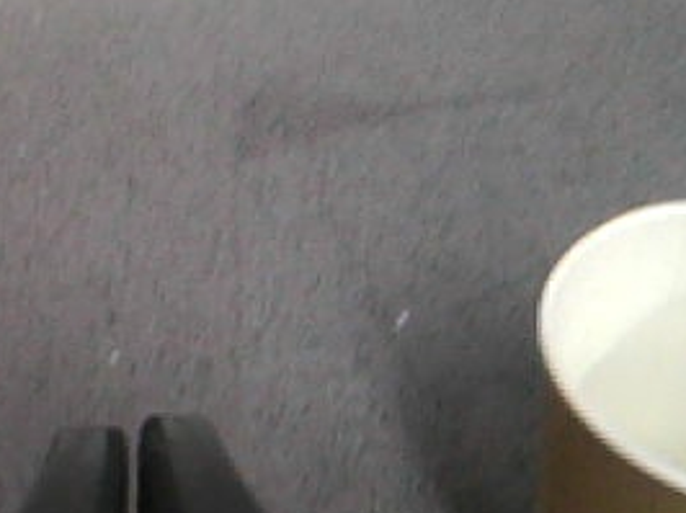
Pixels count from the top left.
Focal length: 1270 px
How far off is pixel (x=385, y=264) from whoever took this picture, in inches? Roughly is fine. 20 in
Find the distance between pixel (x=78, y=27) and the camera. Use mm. 604 mm
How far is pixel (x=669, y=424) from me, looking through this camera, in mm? 375 mm
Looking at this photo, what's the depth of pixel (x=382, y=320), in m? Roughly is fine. 0.48 m
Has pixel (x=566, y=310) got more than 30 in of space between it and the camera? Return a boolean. false
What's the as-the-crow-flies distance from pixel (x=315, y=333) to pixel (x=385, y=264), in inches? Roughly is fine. 2 in
